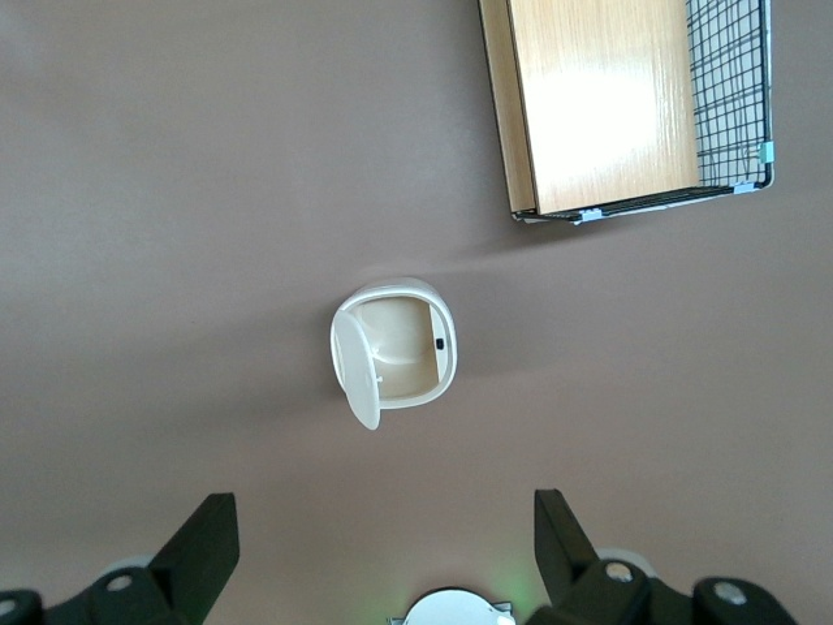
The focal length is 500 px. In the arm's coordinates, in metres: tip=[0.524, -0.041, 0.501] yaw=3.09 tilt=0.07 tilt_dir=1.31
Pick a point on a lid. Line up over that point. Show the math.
Lid: pixel (352, 341)
Spot straight below the gripper: (419, 292)
Error right in the picture: about -0.073 m
Error up in the picture: about -0.049 m
Picture right, in the arm's axes = (cos(yaw), sin(yaw)) = (cos(3.09), sin(3.09)) = (-0.999, 0.052)
Picture up, in the arm's axes = (-sin(yaw), cos(yaw)) = (-0.052, -0.999)
Move = error right * picture right + error up * picture up = -0.073 * (-0.999, 0.052) + (-0.049) * (-0.052, -0.999) = (0.075, 0.045) m
Target = tip + move = (0.524, -0.041) + (0.075, 0.045) = (0.599, 0.004) m
Length of the move = sqrt(0.075^2 + 0.045^2) = 0.087 m
Lined up before moving (within 0.02 m)? 0.087 >= 0.02, so no
